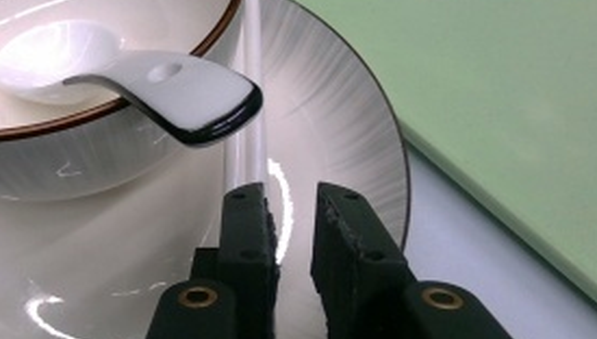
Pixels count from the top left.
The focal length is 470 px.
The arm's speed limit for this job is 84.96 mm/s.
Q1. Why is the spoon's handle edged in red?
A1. The edge at the end of the spoon's handle is black, not red.

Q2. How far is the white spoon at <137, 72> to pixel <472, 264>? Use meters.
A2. My estimate is 0.136 m.

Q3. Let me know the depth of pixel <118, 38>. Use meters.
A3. Roughly 0.165 m from the viewpoint.

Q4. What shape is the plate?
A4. Round

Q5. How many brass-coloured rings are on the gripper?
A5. Two

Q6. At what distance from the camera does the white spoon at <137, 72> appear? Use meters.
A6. 0.091 m.

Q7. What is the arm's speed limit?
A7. The arm's speed limit is 84.96 mm/s.

